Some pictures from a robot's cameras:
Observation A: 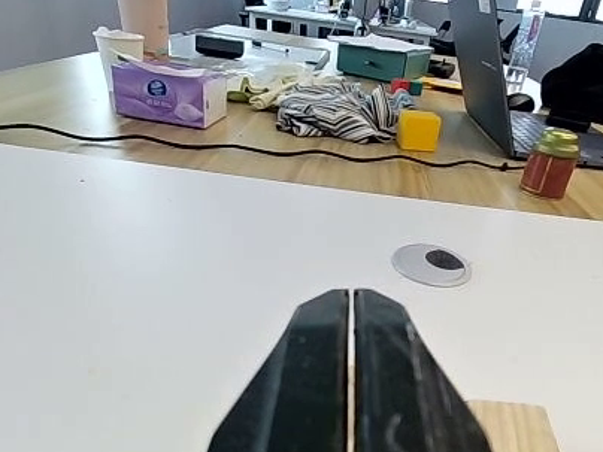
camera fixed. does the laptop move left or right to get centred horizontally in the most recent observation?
left
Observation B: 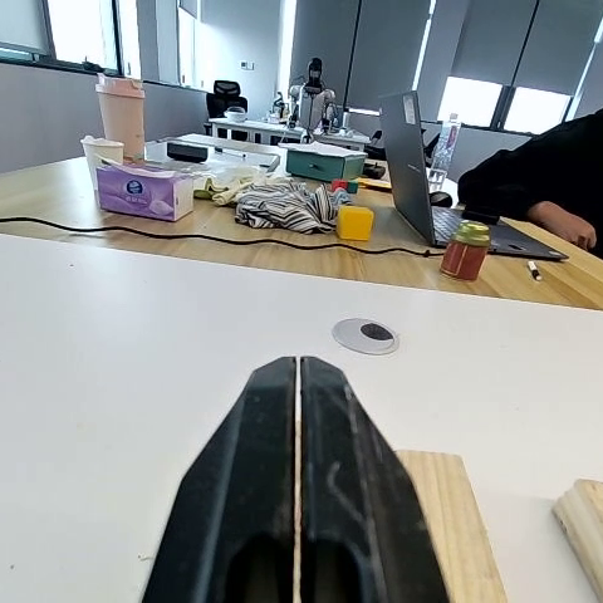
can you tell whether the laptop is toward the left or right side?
right
